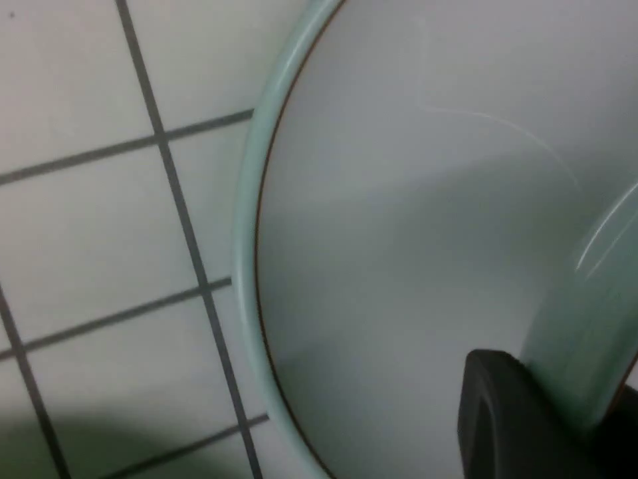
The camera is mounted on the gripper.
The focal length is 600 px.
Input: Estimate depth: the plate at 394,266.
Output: I'd estimate 15.7 centimeters.
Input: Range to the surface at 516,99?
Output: I'd estimate 15.9 centimeters.
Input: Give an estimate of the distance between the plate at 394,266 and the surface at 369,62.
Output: They're about 5.1 centimeters apart.
